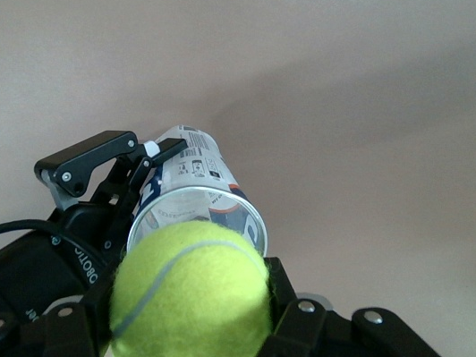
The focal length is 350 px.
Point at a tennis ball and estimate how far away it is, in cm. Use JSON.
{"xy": [191, 296], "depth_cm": 11.7}
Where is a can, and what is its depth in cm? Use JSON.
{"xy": [192, 186], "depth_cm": 17.7}
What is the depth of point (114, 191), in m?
0.218
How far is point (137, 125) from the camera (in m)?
0.437
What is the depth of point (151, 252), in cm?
13.1
